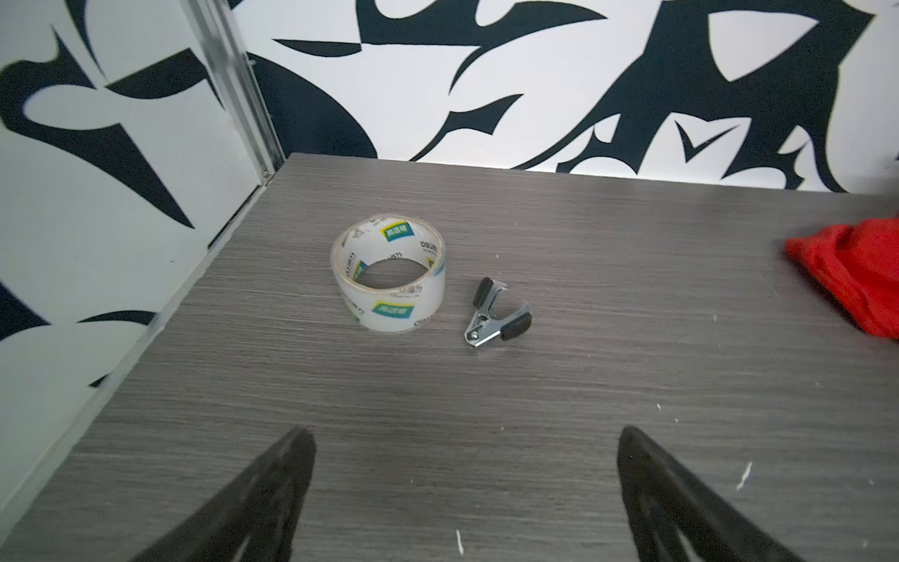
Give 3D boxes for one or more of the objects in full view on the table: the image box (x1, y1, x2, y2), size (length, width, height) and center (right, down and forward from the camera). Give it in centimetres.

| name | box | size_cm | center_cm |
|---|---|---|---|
| clear tape roll | [331, 214, 446, 333] | [8.9, 8.9, 5.0] | [-4.9, -0.5, 26.8] |
| metal spring clamp | [464, 277, 532, 348] | [5.1, 4.3, 2.7] | [3.4, 2.7, 25.8] |

